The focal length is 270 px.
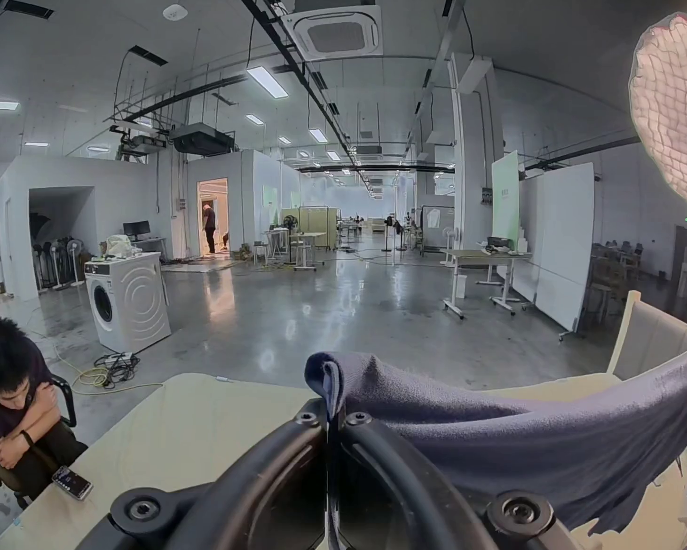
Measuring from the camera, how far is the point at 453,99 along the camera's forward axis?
5134 mm

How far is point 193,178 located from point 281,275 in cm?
426.0

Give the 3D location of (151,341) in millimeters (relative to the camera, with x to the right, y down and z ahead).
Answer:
(-1763, 606, 1996)

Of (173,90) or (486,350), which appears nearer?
(486,350)

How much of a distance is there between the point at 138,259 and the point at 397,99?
6.915 metres

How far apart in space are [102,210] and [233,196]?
3421 mm

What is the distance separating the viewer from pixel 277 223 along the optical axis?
7136 mm

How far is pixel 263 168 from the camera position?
257.97 inches

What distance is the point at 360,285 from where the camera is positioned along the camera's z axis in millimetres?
4304

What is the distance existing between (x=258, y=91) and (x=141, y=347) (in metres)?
6.156

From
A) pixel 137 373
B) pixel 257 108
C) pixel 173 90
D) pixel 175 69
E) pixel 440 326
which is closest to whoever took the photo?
pixel 137 373

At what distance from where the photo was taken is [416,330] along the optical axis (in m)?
2.612

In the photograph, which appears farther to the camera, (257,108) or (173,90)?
(257,108)

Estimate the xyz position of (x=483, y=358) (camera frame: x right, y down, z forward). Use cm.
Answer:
(117.3, 68.6, 197.5)

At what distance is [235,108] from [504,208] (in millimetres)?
6719

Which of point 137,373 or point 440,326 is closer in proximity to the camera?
point 137,373

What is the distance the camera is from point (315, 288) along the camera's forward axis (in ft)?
13.467

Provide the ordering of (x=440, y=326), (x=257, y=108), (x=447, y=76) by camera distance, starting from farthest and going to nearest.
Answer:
(x=257, y=108) > (x=447, y=76) > (x=440, y=326)

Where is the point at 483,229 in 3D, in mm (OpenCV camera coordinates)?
(2968, -980, 5181)

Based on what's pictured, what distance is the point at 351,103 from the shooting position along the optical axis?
6.353m

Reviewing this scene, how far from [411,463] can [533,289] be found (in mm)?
3953

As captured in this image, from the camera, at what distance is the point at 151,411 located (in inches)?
27.21

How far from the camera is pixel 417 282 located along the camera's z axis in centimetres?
440.6
